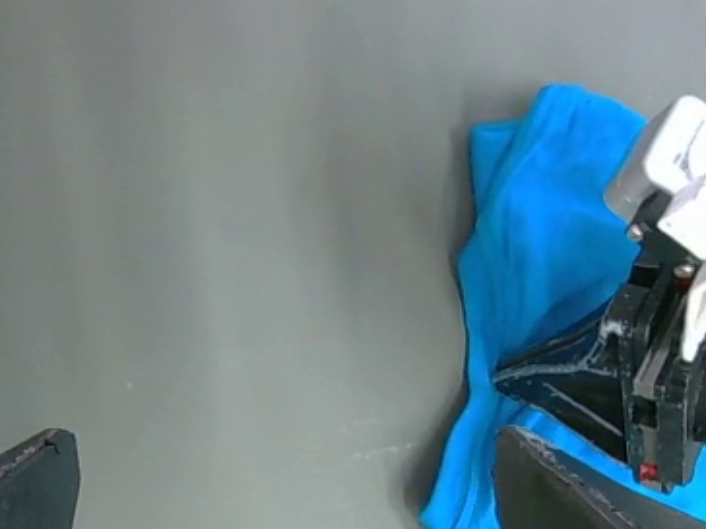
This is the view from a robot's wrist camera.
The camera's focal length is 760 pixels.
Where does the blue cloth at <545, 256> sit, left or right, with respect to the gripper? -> right
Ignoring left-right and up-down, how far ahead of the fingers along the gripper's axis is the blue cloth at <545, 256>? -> 20.1 centimeters
